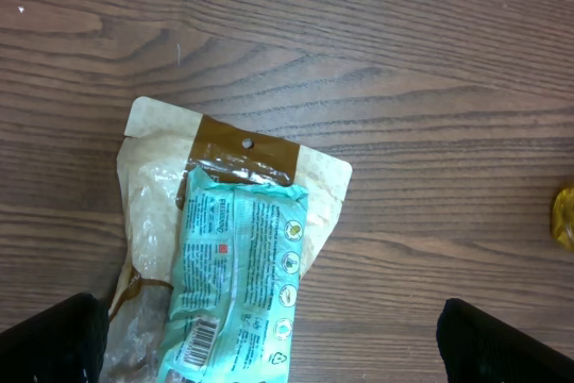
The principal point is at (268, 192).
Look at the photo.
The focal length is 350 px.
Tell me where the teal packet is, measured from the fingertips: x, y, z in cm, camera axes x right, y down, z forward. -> (-2.2, 5.0, 10.3)
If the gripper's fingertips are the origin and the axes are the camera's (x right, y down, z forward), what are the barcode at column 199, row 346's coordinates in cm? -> (-3.8, 5.3, 9.9)
